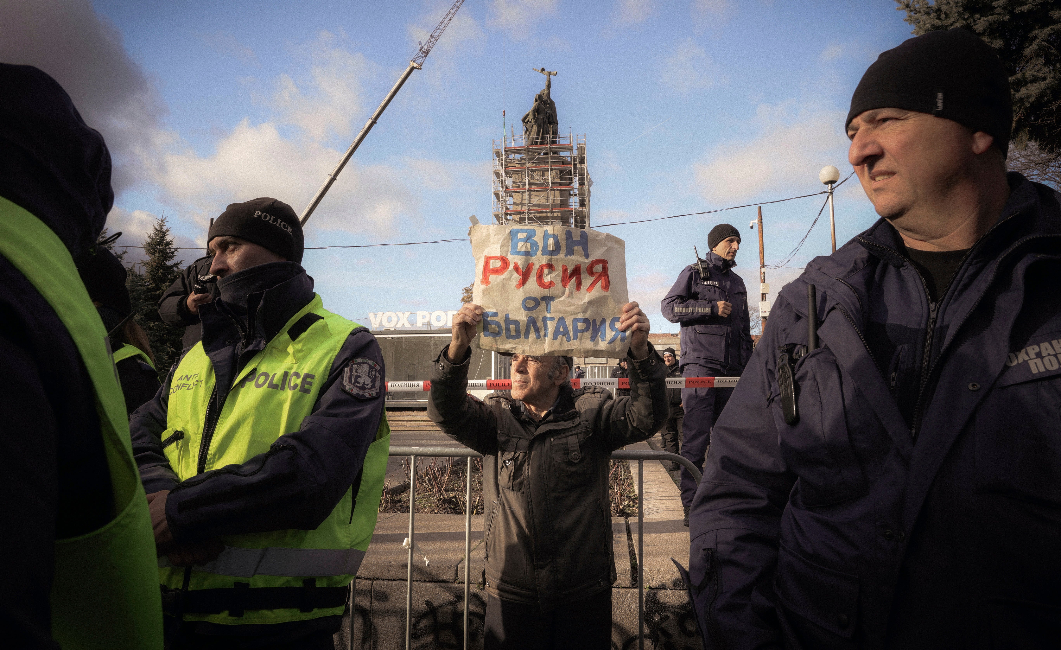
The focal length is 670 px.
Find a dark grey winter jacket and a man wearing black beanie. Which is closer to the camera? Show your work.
Dark grey winter jacket: pixel (549, 477), depth ≈ 197.5 cm
Man wearing black beanie: pixel (263, 450), depth ≈ 153.3 cm
Compare the depths: 153.3 < 197.5
Closer: man wearing black beanie
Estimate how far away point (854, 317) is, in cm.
125.2
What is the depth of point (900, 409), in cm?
121.3
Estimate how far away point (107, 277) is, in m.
2.23
